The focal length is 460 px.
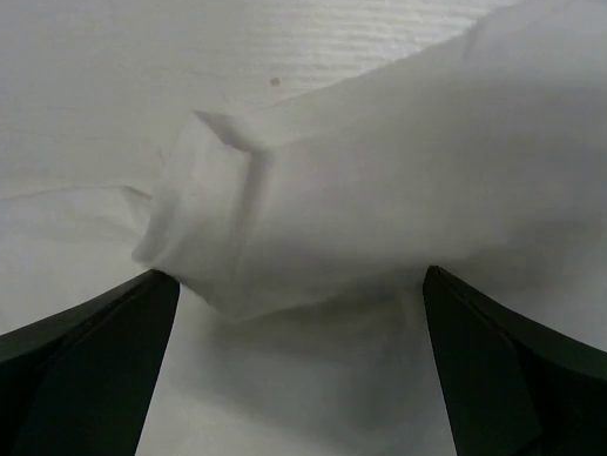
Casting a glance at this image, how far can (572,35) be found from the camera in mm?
122

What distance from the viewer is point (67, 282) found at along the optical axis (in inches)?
7.75

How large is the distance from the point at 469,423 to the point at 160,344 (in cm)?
8.7

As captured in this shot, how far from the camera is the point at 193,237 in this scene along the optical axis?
6.63 inches

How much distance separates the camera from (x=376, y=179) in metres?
0.148

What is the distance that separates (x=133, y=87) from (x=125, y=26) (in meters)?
0.021

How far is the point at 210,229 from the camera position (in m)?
0.166

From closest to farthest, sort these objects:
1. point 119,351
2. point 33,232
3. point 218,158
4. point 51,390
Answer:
point 51,390
point 119,351
point 218,158
point 33,232

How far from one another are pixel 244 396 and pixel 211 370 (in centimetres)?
1.7

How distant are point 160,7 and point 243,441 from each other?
0.167 metres

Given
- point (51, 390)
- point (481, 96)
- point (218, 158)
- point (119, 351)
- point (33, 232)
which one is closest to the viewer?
point (51, 390)

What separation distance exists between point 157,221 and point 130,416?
0.247 feet

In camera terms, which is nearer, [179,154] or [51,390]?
[51,390]

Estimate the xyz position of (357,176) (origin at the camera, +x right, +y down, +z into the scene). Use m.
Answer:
(0.018, -0.017, 0.150)

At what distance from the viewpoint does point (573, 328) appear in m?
0.141

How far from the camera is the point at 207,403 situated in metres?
0.190

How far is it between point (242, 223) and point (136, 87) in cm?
6.2

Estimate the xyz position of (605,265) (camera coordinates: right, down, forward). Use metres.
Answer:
(0.091, 0.011, 0.134)

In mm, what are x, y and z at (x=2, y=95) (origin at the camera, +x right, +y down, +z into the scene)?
(-118, -52, 183)

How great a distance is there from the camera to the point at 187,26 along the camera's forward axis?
15.4cm

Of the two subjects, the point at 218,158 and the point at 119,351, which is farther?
the point at 218,158

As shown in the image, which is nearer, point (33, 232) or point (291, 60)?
point (291, 60)

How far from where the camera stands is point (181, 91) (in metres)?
0.160
